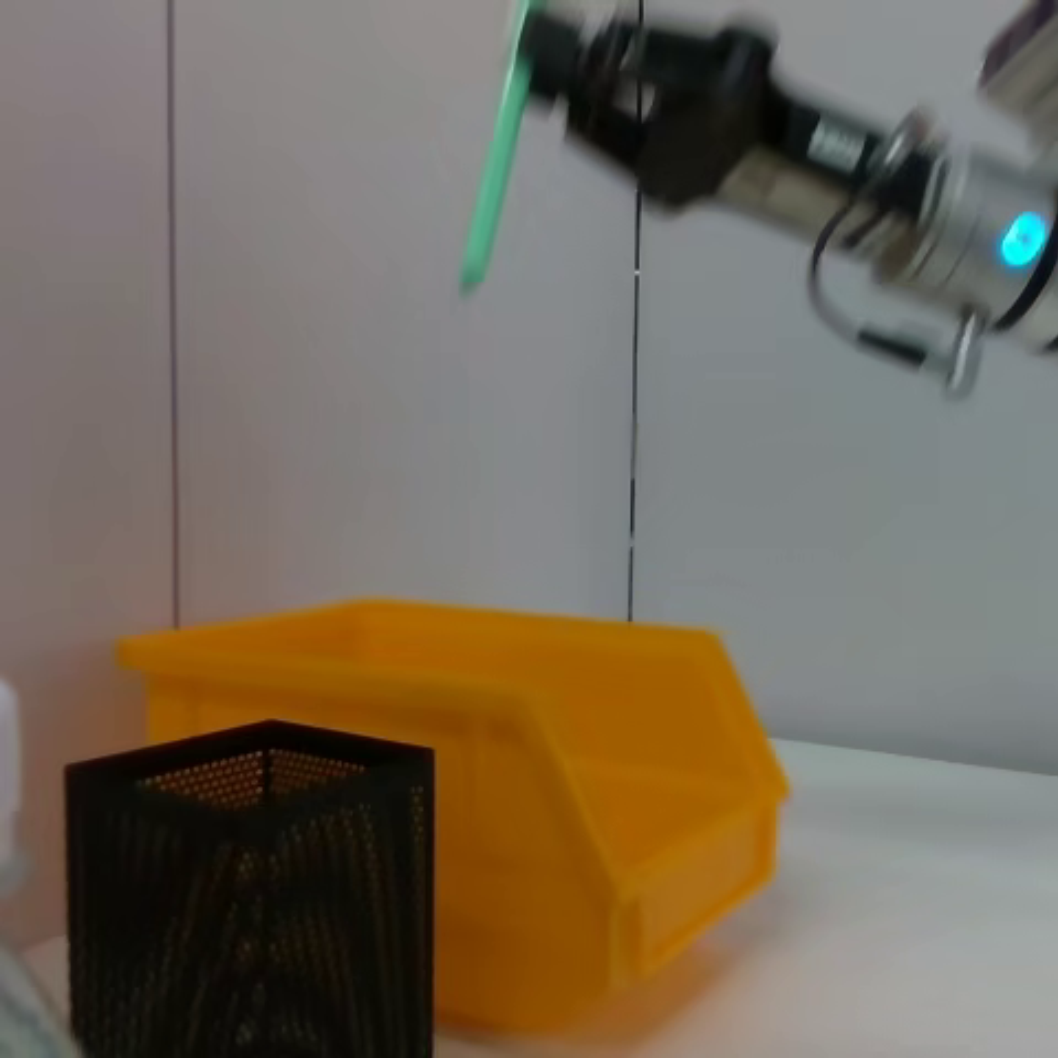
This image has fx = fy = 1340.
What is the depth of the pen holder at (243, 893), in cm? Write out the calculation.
Real size ≈ 9.5 cm
Edge pixels: (69, 889), (433, 889)
Size in pixels = 433 - 69 = 364 px
Depth = focal length × real size / size in pixels = 1340 × 9.5 / 364 = 35.0 cm
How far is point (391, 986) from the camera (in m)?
0.37
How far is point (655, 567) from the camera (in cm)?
93.1
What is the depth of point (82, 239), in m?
0.53
